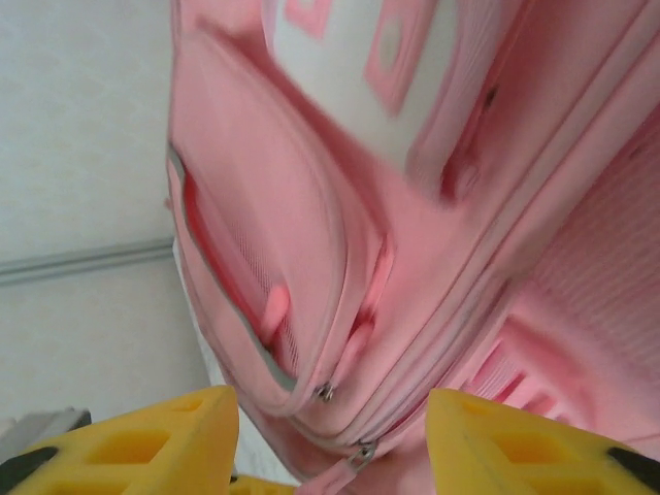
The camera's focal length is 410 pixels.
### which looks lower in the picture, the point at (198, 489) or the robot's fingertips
the point at (198, 489)

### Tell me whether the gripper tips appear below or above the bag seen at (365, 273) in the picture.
below

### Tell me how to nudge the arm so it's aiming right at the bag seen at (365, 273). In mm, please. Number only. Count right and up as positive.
[11, 3]

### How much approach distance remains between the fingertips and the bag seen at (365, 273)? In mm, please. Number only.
56

